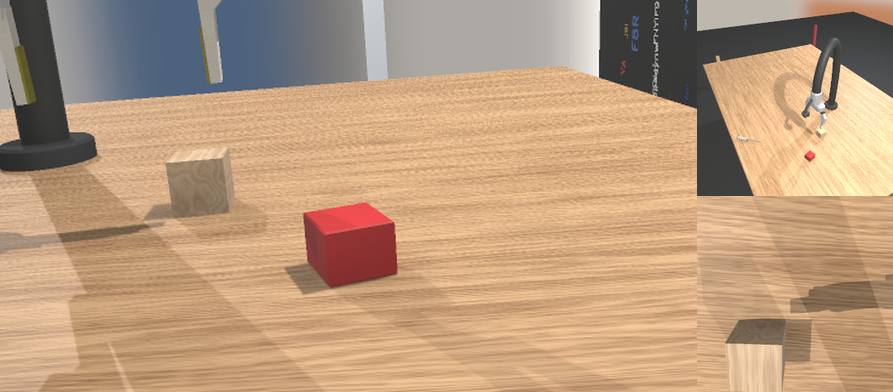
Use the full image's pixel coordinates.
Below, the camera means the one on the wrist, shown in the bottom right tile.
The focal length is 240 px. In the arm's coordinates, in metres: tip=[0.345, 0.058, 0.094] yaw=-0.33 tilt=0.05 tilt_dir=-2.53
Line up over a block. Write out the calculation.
Block: pixel (756, 356)
Going straight down, the gripper lands at: (809, 312)
Gap right in the image ≈ -0.036 m
Gap up in the image ≈ -0.016 m
Image right, in the arm's axes = (cos(yaw), sin(yaw)) = (cos(-0.33), sin(-0.33)) = (0.946, -0.324)
Image up, in the arm's axes = (-sin(yaw), cos(yaw)) = (0.324, 0.946)
Move = gap right · image right + gap up · image up = -0.036 · (0.946, -0.324) + (-0.016) · (0.324, 0.946) = (-0.039, -0.003) m
New position = tip + move = (0.345, 0.058) + (-0.039, -0.003) = (0.306, 0.055) m
Distance to move = √((-0.039)² + (-0.003)²) = 0.039 m
Already lined up (within 0.02 m)? 0.039 ≥ 0.02, so no
